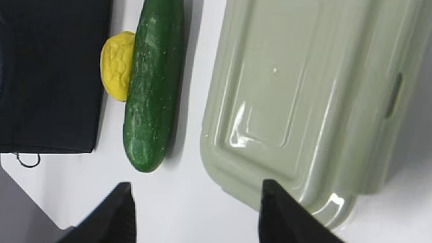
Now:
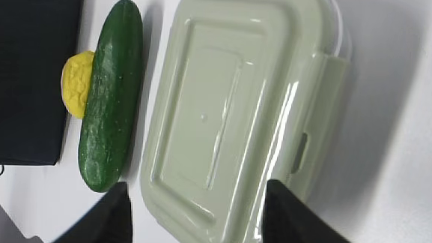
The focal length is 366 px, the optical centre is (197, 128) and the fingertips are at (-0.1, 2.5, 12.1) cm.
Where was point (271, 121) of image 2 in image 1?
[361, 65]
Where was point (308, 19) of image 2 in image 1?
out of view
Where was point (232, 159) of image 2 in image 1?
[313, 111]
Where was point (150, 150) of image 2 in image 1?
[213, 115]
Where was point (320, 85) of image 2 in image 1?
[416, 20]
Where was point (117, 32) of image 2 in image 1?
[160, 5]
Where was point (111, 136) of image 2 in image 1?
[157, 114]
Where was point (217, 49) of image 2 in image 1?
out of view
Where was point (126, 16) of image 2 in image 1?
out of view
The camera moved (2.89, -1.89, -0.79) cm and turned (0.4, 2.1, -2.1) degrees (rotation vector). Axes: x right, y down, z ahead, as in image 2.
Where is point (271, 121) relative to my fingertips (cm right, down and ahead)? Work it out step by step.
Same point in image 1: (361, 65)
Lens distortion: small
With the camera's turn undone = (361, 65) rotated by (-0.4, -2.1, 2.1) degrees = (347, 74)
Parallax in x = 347 - 271 = 76 px
Pixels from centre = 347 - 197 = 150 px
Depth = (focal length * move right - pixels from centre * move ahead) / parallax = (366 * 2.89 - 150 * (-0.79)) / 76 = (1057.74 - (-118.5)) / 76 = 1176.24 / 76 = 15.5 cm
Right of the camera = (x - centre x) * depth / focal length = (271 - 197) * 15.5 / 366 = 3.1 cm
Down from the camera = (y - centre y) * depth / focal length = (121 - 128) * 15.5 / 366 = -0.3 cm
From the fingertips = (right, down, depth) - fingertips = (3.1, -0.3, 15.5) - (-0.1, 2.5, 12.1) = (3.2, -2.8, 3.4) cm
Between the fingers? no
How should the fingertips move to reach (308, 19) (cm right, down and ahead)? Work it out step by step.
Same point in image 1: out of view, so can't triangulate
Depth by eye ≈ 14.8 cm
Right of the camera = (x - centre x) * depth / focal length = (308 - 197) * 14.8 / 366 = 4.5 cm
Down from the camera = (y - centre y) * depth / focal length = (19 - 128) * 14.8 / 366 = -4.4 cm
From the fingertips = (right, down, depth) - fingertips = (4.5, -4.4, 14.8) - (-0.1, 2.5, 12.1) = (4.6, -6.9, 2.7) cm
Between the fingers? no
